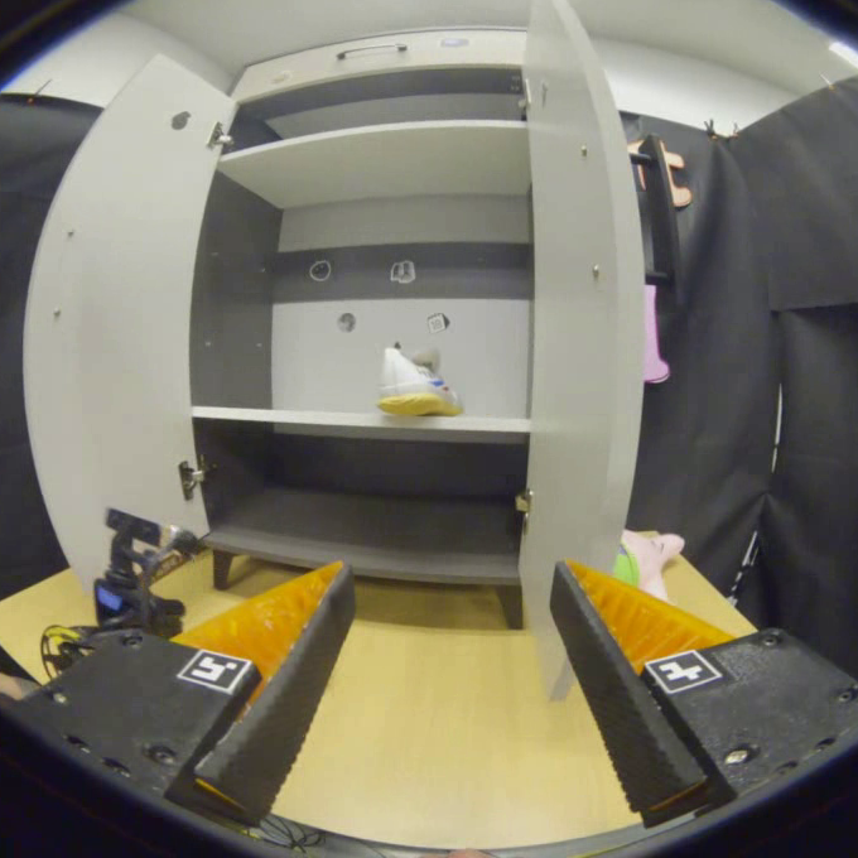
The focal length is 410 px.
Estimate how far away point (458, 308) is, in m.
0.700
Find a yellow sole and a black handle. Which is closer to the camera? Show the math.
Yellow sole: pixel (409, 405), depth: about 42.5 cm
Black handle: pixel (650, 159), depth: about 19.2 cm
Depths: 19.2 < 42.5
Closer: black handle
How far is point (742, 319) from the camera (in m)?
0.807
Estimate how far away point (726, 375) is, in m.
0.836
